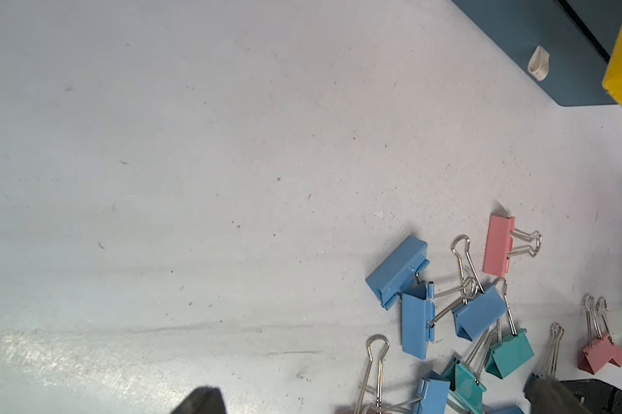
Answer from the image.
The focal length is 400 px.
Query: Euclidean distance, fingertips → the teal binder clip near [511, 351]? Answer in cm. No need to be exact. Leave out the unit.
Result: 34
Query: Euclidean distance, fingertips → the blue clip near [404, 264]? Answer in cm. No need to be exact. Leave out the unit.
Result: 21
